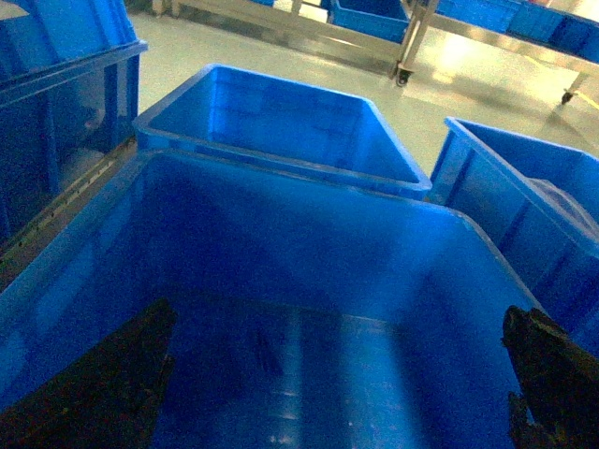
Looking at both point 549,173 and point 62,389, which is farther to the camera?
point 549,173

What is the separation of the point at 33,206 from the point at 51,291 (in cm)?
35.4

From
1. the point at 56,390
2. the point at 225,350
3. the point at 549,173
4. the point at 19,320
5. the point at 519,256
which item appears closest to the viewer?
the point at 56,390

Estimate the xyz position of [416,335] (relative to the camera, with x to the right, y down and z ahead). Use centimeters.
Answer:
(11.8, 11.3, 41.7)

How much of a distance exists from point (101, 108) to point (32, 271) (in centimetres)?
51.1

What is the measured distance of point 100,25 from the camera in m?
0.55

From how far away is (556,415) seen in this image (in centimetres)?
8.1

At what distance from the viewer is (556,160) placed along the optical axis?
2.728 feet

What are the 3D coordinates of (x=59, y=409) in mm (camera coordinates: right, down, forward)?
(-41, 29, 63)

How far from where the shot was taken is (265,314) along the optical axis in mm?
419

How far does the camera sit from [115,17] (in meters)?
0.60

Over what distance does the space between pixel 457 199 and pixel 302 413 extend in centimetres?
51.9

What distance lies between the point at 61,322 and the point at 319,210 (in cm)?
23.4

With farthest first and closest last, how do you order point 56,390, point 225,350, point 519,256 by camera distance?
point 519,256
point 225,350
point 56,390

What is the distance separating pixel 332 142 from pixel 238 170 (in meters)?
0.47

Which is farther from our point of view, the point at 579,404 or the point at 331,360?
the point at 331,360

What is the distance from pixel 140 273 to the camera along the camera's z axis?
0.34 metres

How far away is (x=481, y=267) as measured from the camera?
337mm

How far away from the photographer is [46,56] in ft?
1.41

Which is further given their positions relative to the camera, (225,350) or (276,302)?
(276,302)

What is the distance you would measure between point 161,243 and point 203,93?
37.1cm

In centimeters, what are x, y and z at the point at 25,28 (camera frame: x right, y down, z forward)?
(-30.3, -22.0, 40.4)

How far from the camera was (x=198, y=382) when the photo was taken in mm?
339
